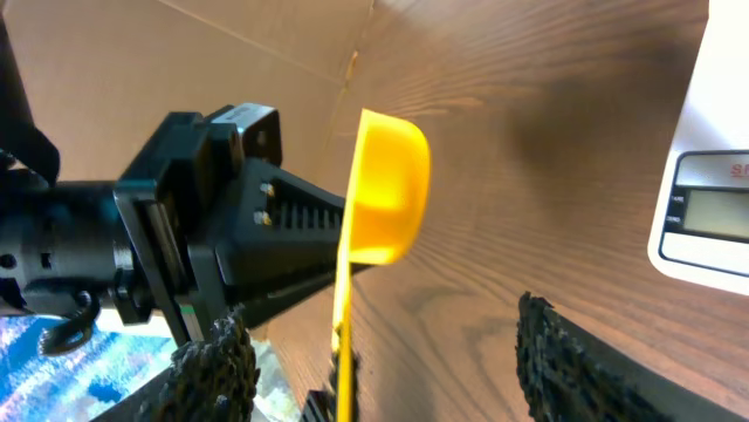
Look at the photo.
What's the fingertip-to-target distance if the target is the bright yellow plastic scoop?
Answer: Around 2.7 in to the bright yellow plastic scoop.
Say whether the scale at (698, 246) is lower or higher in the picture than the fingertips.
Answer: In the picture, the scale at (698, 246) appears higher than the fingertips.
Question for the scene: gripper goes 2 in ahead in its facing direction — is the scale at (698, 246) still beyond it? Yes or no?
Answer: Yes
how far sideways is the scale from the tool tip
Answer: 6.1 in to the right.
